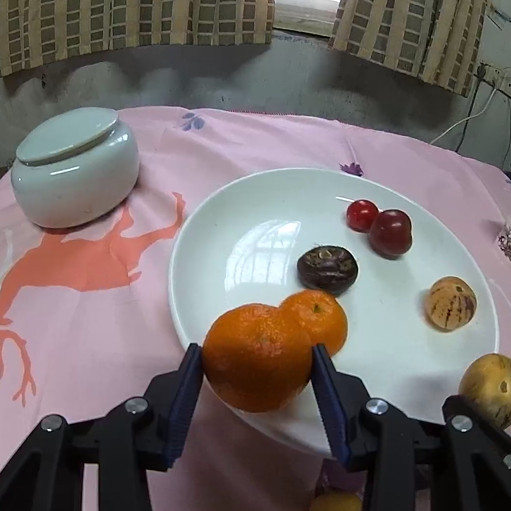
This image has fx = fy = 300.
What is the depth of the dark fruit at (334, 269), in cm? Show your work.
Real size ≈ 4.3 cm
Edges: (298, 259), (356, 276)
Size in the image = √((356 - 298)² + (276 - 259)²) = 60 px
Depth = focal length × real size / size in the image = 300 × 4.3 / 60 = 21.5 cm
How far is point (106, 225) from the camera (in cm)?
24.4
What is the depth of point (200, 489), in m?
0.125
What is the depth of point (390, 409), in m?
0.073
